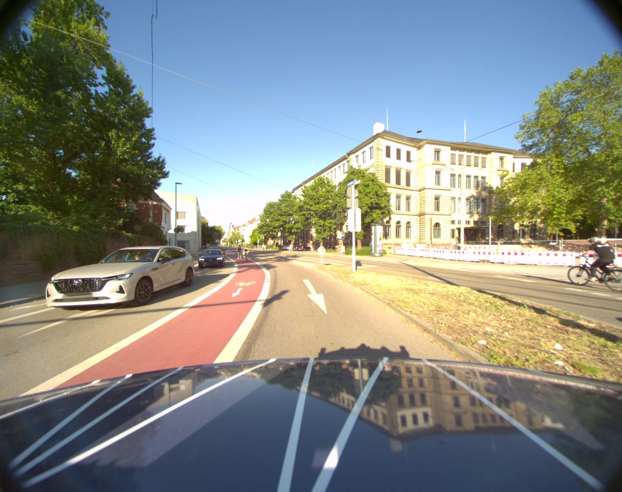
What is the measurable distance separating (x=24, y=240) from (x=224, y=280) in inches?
321

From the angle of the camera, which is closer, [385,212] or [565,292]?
[565,292]

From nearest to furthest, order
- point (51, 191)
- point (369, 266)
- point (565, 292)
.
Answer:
point (565, 292) → point (369, 266) → point (51, 191)

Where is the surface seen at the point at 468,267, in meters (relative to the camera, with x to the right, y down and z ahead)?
(11.96, 1.42, 16.76)

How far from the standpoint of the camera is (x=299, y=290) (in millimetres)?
8184

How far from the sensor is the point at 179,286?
8.13 m

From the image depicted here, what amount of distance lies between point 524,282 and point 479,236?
39420mm

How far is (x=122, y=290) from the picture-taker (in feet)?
17.9

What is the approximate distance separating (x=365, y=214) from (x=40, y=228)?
1060 inches

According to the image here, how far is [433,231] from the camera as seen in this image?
38.3m

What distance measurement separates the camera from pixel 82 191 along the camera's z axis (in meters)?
17.2

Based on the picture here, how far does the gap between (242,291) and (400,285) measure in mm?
5910

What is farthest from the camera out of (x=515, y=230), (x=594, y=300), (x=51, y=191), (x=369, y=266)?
(x=515, y=230)

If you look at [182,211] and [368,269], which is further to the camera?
[182,211]

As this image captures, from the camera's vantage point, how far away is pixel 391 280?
900cm

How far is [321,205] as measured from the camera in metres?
41.9

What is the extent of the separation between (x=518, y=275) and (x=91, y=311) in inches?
714

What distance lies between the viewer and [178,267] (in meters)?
8.24

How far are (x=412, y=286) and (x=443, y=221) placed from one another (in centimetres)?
3732

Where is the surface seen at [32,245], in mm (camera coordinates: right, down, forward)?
(-12265, -139, 9586)

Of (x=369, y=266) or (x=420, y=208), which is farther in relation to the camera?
(x=420, y=208)

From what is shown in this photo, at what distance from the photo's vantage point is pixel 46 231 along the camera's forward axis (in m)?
10.1

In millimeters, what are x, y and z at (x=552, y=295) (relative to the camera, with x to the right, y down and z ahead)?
(7695, 1518, 6998)
